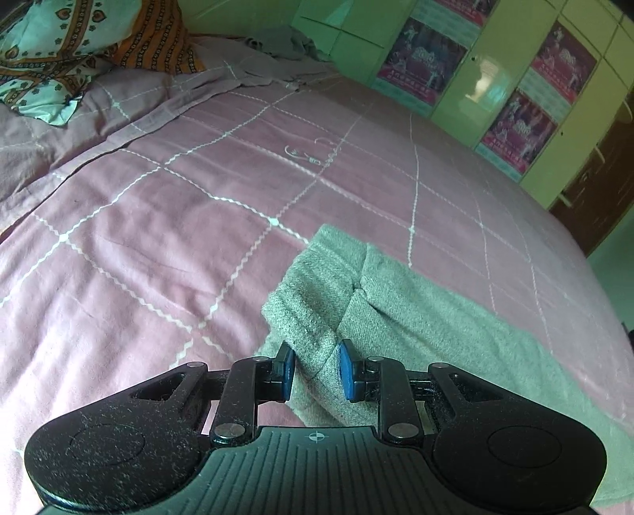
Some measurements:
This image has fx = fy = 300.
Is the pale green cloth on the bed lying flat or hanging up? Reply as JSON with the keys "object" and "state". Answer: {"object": "pale green cloth", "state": "lying flat"}
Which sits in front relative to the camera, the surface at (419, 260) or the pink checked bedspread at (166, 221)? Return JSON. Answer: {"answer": "pink checked bedspread at (166, 221)"}
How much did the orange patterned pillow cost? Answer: The photo doesn't show what the pillow cost, so I can't tell.
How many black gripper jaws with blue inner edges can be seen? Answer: There are two gripper jaws with blue inner edges.
